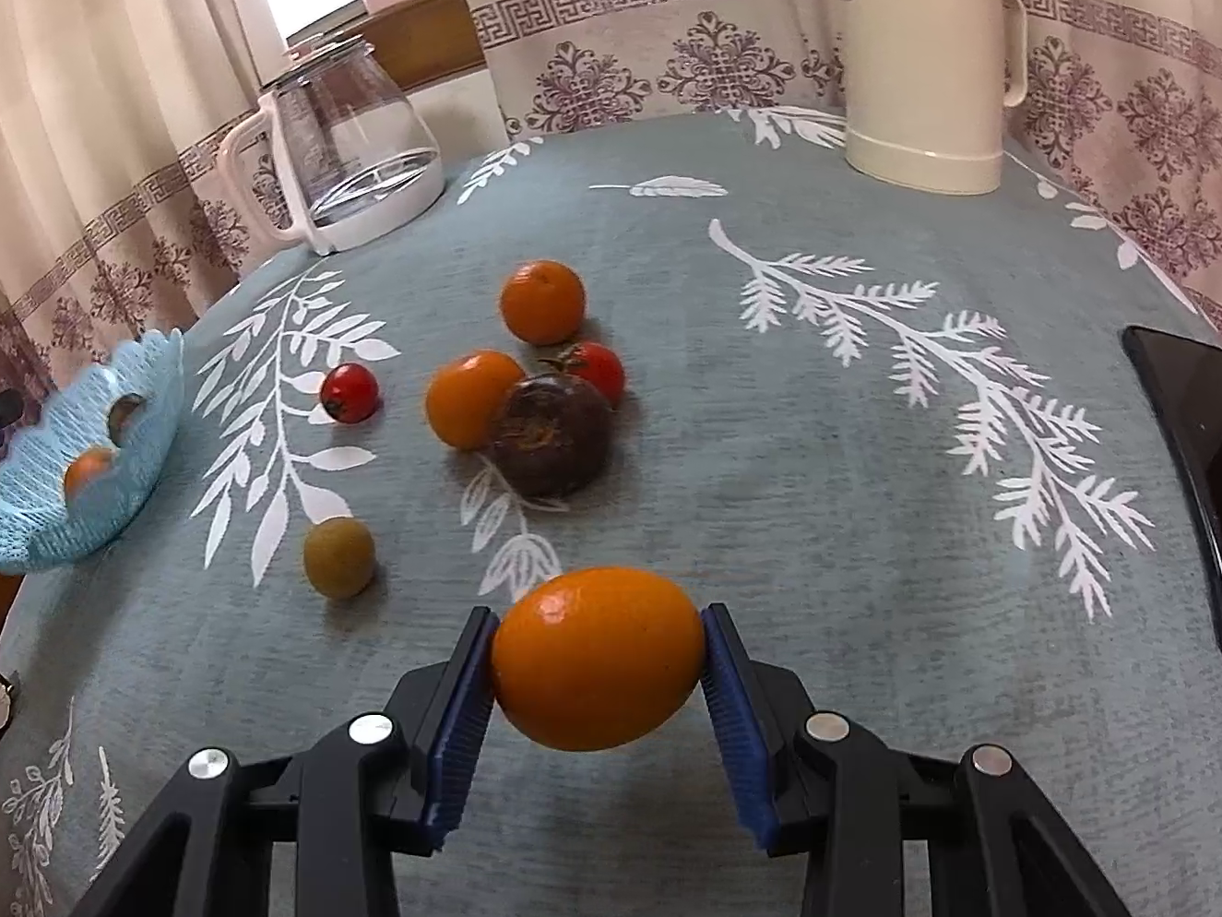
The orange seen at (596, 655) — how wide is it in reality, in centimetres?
Roughly 4.1 cm.

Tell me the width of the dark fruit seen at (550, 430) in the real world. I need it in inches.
Roughly 1.6 in.

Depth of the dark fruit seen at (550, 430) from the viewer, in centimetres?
Roughly 18.7 cm.

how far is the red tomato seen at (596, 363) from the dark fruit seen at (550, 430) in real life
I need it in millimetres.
Roughly 38 mm.

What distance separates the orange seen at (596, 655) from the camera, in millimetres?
Roughly 99 mm.

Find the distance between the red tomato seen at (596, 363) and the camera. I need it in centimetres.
Roughly 21.0 cm.

